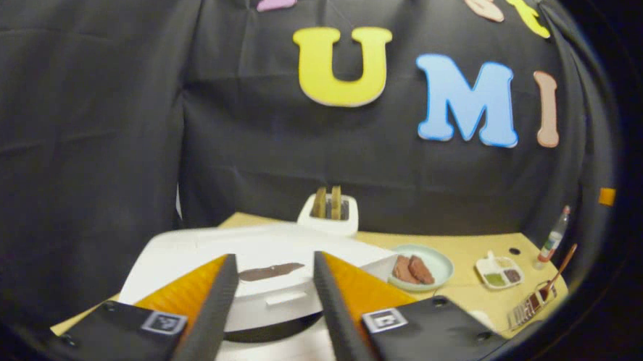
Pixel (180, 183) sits 93.3 centimeters from the camera.
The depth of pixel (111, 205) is 55.1 centimeters.
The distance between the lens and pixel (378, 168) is 77.6 centimeters.
